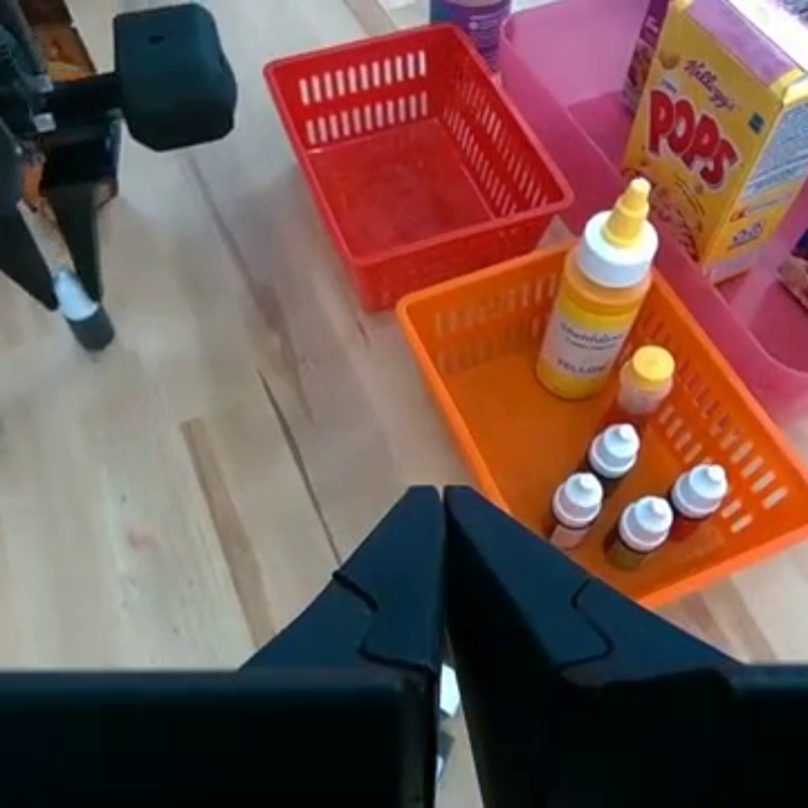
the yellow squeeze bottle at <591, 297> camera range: 28 centimeters
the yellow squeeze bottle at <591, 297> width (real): 3 centimeters
